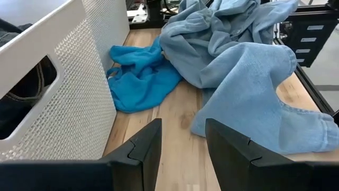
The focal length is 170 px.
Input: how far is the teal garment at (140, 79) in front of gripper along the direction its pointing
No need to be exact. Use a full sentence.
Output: Depth-wise, along the approach, the teal garment at (140, 79) lies in front of the fingers by 28 centimeters.
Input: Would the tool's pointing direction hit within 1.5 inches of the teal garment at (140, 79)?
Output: no
